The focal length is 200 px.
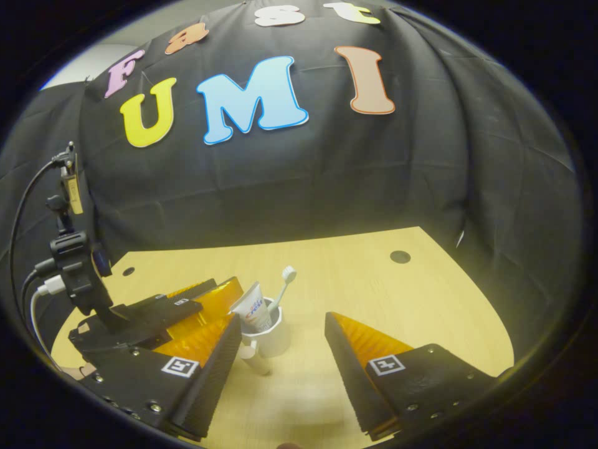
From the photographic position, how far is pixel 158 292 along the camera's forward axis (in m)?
0.402

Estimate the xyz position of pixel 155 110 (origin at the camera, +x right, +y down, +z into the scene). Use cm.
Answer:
(-54.1, -51.4, 49.5)

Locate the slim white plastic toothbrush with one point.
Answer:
(282, 288)

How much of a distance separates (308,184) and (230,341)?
0.556 meters

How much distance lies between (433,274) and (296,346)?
350 millimetres

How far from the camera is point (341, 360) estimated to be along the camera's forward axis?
3.55 inches

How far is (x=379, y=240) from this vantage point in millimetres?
550

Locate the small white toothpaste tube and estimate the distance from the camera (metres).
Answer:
(253,308), 0.204 metres

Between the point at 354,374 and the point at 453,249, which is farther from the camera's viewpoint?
the point at 453,249

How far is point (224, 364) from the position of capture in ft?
0.265

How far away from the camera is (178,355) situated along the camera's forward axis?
6.9cm

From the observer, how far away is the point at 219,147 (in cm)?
56.8

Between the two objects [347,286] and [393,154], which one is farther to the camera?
[393,154]

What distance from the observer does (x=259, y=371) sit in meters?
0.198

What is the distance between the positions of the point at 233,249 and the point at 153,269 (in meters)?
0.287

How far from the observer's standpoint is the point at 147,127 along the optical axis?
20.54 inches

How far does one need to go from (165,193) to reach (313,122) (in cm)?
60.4

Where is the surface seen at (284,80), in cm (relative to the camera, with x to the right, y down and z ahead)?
(-3.2, -49.6, 45.7)

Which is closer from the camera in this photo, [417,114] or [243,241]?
[417,114]
